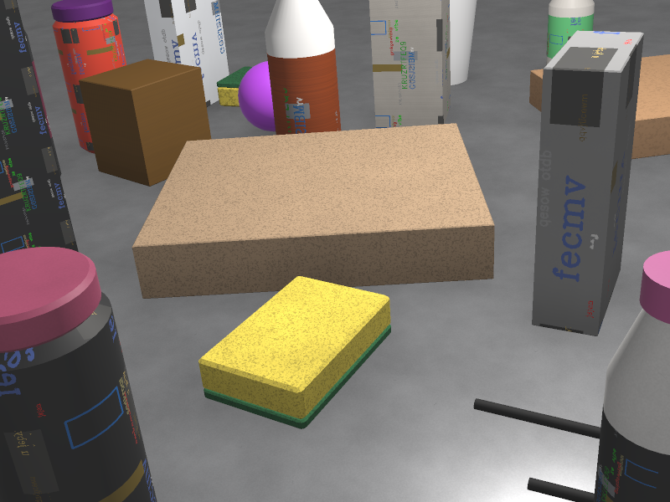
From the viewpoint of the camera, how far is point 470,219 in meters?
0.555

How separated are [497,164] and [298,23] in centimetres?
22.2

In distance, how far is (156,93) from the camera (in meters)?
0.746

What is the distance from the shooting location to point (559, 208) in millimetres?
468

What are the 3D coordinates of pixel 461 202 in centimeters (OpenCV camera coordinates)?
(9.0, -3.4, 58.1)

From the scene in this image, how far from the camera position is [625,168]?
500mm

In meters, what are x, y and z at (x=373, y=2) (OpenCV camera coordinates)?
(0.038, -0.248, 0.808)

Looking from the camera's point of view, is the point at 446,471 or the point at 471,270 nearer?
the point at 446,471

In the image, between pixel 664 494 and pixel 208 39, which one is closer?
pixel 664 494

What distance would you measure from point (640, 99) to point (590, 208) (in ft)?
1.194

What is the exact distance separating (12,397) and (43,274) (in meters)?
0.049

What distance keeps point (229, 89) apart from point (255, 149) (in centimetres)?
28.1

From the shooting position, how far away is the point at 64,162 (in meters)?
0.845

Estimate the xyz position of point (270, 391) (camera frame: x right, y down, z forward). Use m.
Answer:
(-0.034, 0.075, 0.436)

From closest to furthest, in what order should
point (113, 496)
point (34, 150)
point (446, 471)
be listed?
point (113, 496), point (446, 471), point (34, 150)

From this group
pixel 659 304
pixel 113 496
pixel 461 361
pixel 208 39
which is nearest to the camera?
pixel 659 304

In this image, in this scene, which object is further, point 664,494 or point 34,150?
point 34,150

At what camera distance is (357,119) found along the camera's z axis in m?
0.901

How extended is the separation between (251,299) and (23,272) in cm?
25.4

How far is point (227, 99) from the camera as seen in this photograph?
38.40 inches

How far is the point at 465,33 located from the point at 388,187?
1.386 feet

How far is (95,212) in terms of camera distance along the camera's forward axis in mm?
721

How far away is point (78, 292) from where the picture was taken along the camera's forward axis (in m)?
0.305
